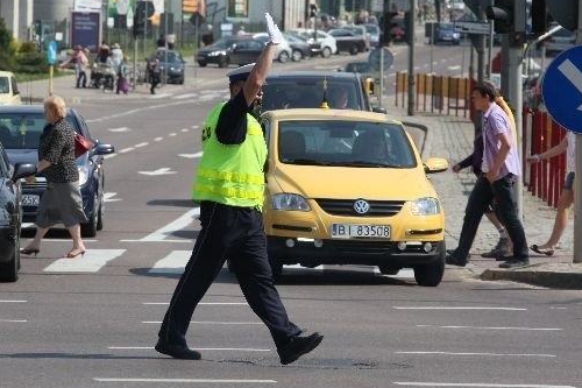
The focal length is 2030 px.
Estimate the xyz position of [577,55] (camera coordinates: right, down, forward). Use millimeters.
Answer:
(2405, -1162, 17045)

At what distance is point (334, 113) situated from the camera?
18747 millimetres

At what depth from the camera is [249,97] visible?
428 inches

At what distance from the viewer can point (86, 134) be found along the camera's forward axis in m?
23.5

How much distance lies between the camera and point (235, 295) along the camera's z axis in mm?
15889

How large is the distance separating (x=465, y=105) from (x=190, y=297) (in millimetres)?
50069

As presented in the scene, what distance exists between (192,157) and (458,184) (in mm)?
10065

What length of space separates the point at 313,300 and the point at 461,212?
1000 cm

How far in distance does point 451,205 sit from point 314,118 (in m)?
8.33

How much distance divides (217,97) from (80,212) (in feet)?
185

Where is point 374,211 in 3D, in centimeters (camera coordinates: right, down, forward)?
(69, 15, 1693)

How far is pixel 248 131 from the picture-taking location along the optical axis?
11270mm

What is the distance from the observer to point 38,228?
19.3 metres

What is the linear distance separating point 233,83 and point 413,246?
6.20m

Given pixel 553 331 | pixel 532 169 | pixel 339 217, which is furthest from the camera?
pixel 532 169

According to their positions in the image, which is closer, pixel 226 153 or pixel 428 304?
pixel 226 153

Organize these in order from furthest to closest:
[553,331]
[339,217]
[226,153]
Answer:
[339,217] > [553,331] > [226,153]

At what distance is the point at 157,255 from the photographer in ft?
64.2

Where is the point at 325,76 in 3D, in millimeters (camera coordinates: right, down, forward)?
(426, -1459, 25153)

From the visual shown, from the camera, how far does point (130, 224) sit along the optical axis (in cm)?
2404

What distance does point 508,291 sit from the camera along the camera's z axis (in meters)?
16.8

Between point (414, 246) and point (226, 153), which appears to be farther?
point (414, 246)

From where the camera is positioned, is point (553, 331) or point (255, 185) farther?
point (553, 331)
